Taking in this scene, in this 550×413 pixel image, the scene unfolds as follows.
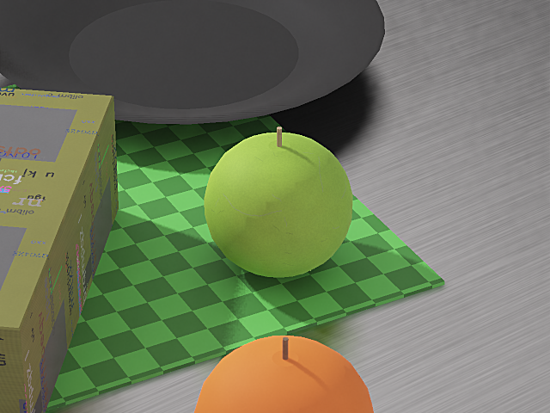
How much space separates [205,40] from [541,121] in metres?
0.215

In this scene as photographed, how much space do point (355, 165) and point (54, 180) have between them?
0.213m

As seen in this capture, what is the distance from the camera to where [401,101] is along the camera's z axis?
1.125 meters

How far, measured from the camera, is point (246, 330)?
0.932 metres

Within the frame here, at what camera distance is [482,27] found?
1.205 meters

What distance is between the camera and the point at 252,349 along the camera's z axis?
2.651ft

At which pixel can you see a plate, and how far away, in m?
(189, 52), 1.161 m

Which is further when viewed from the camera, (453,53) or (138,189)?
(453,53)

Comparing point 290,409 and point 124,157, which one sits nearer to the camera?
point 290,409

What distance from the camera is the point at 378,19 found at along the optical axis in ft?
3.795

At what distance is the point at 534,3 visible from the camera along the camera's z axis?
4.050ft

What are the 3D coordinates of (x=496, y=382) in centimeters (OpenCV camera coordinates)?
(10.4, 8.3, 90.3)

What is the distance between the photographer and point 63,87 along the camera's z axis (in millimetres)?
1112

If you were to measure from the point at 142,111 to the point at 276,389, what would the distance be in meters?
0.341

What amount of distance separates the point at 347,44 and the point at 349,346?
0.910 feet

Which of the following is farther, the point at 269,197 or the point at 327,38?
the point at 327,38

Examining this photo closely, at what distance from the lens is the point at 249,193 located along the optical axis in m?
0.929

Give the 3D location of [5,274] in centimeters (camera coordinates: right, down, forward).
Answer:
(-12.0, 3.0, 84.8)
